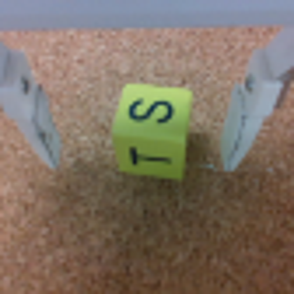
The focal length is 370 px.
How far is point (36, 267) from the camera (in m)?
0.165
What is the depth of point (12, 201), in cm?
18.4
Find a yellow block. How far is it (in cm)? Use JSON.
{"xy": [148, 131], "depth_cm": 15.9}
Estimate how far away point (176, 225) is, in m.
0.173
